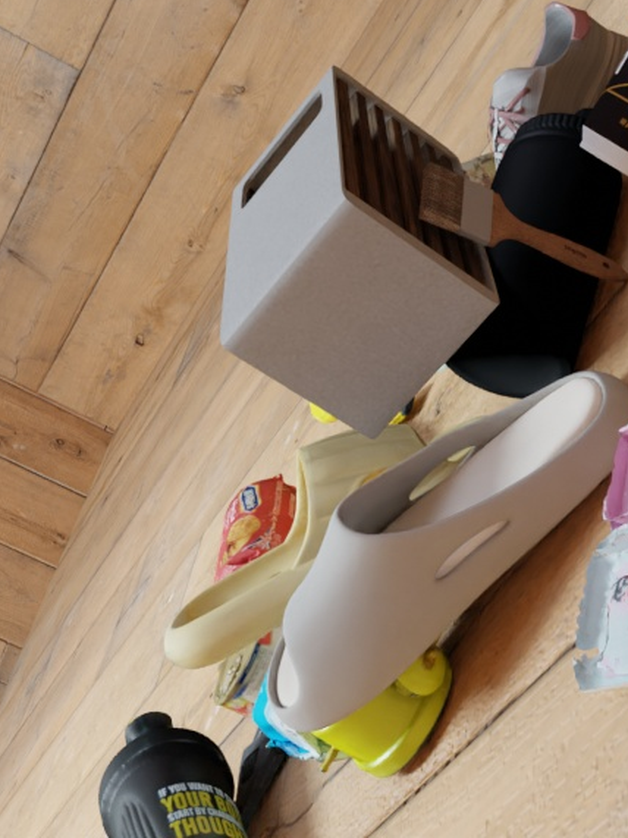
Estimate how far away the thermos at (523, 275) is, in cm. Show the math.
Edge pixels: (576, 114), (506, 396)
True span across the line of sight ~ 19.2 cm
Span in pixels = sqrt((576 - 506)**2 + (396 - 114)**2) = 291 px
Focal length ~ 1350 px
Distance = focal length * true span / span in pixels = 1350 * 19.2 / 291 = 89.1 cm
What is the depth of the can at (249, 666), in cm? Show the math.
Edge pixels: (276, 628), (246, 716)
True span across the line of sight ~ 7.4 cm
Span in pixels = sqrt((276 - 246)**2 + (716 - 628)**2) = 93 px
Distance = focal length * true span / span in pixels = 1350 * 7.4 / 93 = 107.4 cm
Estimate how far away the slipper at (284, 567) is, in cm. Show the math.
Edge pixels: (394, 425), (197, 668)
True span across the line of sight ~ 20.0 cm
Span in pixels = sqrt((394 - 197)**2 + (668 - 425)**2) = 313 px
Distance = focal length * true span / span in pixels = 1350 * 20.0 / 313 = 86.3 cm
